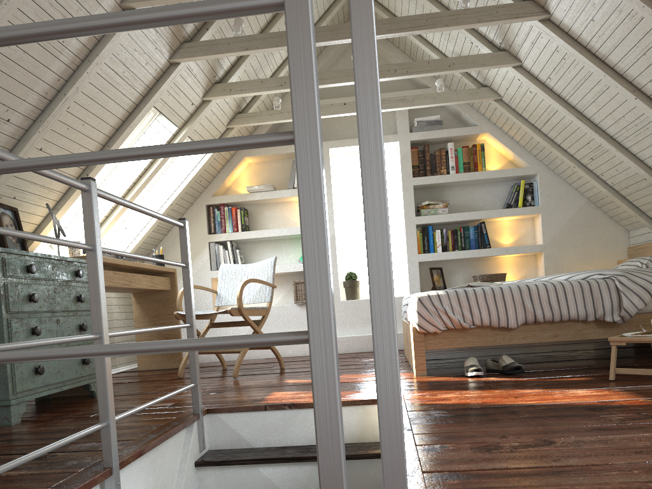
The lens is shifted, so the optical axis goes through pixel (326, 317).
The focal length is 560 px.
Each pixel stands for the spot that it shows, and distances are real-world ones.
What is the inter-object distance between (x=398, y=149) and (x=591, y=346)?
227cm

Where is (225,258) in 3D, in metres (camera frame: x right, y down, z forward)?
(-0.89, -0.52, 4.97)

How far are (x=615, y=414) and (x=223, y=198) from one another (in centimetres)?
389

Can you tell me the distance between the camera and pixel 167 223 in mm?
4831

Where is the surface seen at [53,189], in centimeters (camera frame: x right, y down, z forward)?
(-156, -73, 320)

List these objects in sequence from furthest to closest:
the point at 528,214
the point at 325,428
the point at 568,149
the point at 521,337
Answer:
the point at 528,214 → the point at 568,149 → the point at 521,337 → the point at 325,428

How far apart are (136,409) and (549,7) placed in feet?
9.40

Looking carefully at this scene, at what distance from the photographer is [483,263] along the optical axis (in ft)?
16.2

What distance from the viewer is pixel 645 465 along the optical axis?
1278 millimetres

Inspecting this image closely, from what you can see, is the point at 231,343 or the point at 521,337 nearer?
the point at 231,343

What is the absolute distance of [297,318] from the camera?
4908 mm

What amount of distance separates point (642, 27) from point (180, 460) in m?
2.83

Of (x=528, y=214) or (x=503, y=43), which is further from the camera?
(x=528, y=214)

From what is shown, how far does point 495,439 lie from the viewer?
159cm

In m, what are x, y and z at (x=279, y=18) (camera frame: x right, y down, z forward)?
(-0.31, -2.01, 3.77)

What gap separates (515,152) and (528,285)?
7.26ft

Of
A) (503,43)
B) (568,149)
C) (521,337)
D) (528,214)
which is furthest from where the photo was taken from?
(528,214)

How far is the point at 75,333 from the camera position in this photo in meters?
2.92

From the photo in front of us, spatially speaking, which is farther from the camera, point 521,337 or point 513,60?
point 513,60

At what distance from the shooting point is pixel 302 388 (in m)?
2.90

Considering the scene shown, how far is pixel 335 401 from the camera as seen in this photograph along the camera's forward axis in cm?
69

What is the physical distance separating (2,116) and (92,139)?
25.9 inches

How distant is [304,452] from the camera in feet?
7.62
